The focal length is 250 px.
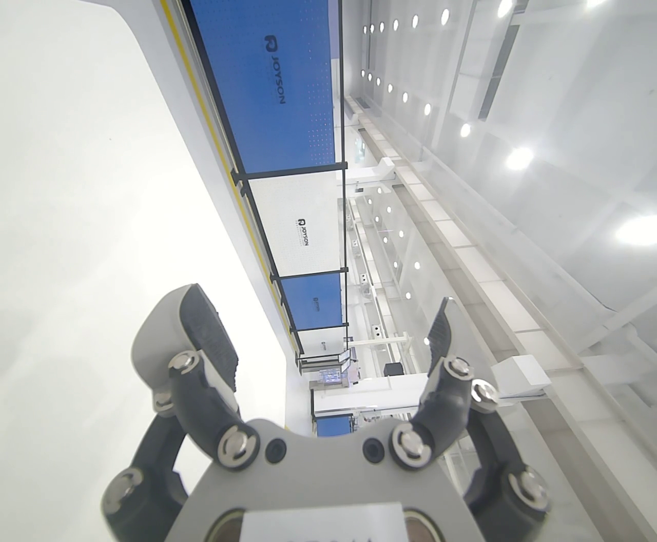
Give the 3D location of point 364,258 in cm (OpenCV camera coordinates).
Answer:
(123.9, -88.1, 740.3)

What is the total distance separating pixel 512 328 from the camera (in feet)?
12.461

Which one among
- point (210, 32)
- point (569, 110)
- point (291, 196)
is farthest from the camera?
point (569, 110)

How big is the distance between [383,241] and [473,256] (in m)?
3.442

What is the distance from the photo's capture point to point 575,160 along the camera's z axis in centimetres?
313.4

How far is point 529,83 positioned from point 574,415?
5.065 m

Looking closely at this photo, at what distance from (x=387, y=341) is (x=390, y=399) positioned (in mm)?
1615

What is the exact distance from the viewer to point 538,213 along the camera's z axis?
366.6 centimetres

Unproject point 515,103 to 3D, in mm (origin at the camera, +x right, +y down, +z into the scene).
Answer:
(3289, -3179, 3913)

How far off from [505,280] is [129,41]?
5.383 meters

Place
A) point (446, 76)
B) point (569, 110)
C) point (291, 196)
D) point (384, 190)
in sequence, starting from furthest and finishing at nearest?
point (384, 190) > point (446, 76) > point (569, 110) > point (291, 196)

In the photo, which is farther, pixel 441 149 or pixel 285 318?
pixel 441 149

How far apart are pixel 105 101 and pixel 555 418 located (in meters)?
5.041

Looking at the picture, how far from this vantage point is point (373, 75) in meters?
8.816

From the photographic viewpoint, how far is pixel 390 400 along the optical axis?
457.7 cm

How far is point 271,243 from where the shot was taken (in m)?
2.764

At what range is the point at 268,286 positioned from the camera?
2.963 metres

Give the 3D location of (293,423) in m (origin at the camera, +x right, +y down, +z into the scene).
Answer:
(-0.453, 1.894, 3.170)

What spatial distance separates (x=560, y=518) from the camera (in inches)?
110.27

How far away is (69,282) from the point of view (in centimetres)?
18.7

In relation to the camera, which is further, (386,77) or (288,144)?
(386,77)

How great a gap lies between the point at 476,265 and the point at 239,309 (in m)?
5.182

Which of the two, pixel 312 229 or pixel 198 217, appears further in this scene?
pixel 312 229
